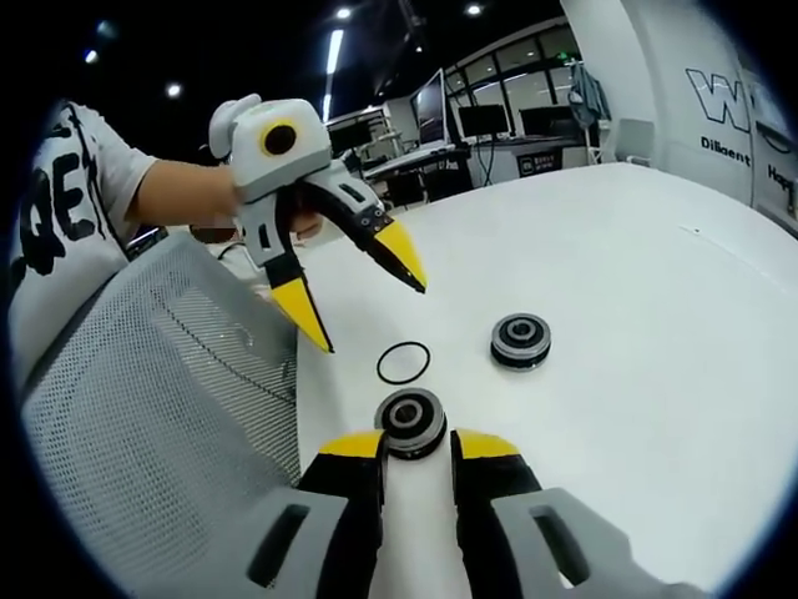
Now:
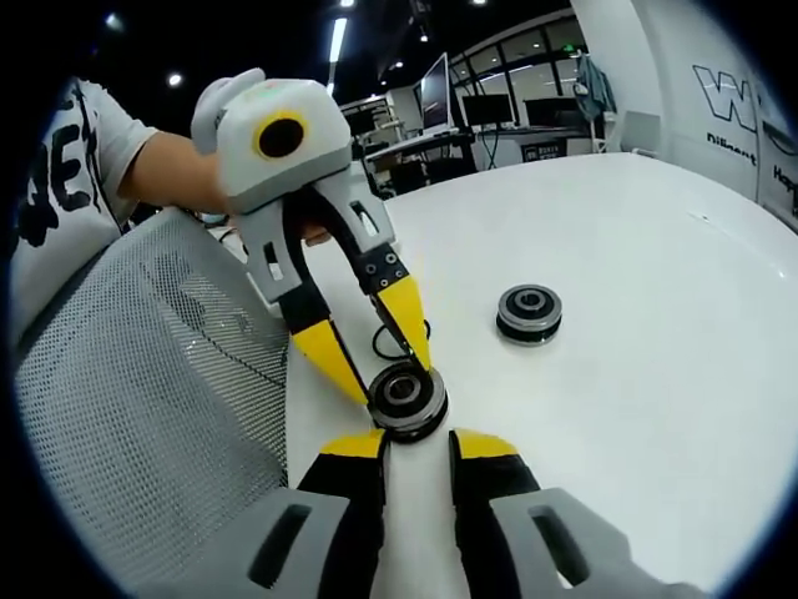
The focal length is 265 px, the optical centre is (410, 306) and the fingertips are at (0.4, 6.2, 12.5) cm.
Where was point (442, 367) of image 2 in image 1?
[439, 393]
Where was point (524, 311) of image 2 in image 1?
[515, 340]
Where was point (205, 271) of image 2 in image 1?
[212, 294]
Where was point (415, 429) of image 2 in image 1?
[418, 449]
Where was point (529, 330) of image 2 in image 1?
[520, 358]
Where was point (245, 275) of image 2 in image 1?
[251, 296]
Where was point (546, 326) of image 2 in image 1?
[536, 353]
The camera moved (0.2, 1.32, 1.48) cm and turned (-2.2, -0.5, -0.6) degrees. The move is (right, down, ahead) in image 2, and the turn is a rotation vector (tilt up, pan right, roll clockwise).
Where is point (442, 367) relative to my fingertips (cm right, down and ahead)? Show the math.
Same point in image 1: (439, 393)
Lens distortion: too large to triangulate
Depth ≈ 15.8 cm
Right of the camera = (x - centre x) * depth / focal length = (442 - 410) * 15.8 / 265 = 1.9 cm
Down from the camera = (y - centre y) * depth / focal length = (367 - 306) * 15.8 / 265 = 3.6 cm
Offset = (right, down, depth) - fingertips = (1.9, 3.6, 15.8) - (0.4, 6.2, 12.5) = (1.5, -2.6, 3.3) cm
Is that point where the fingertips would close? no
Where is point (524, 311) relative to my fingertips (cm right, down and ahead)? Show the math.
Same point in image 1: (515, 340)
Lens distortion: too large to triangulate
Depth ≈ 15.0 cm
Right of the camera ≈ 6.9 cm
Down from the camera ≈ 0.3 cm
Offset = (right, down, depth) - fingertips = (6.9, 0.3, 15.0) - (0.4, 6.2, 12.5) = (6.5, -5.9, 2.5) cm
Is that point where the fingertips would close? no
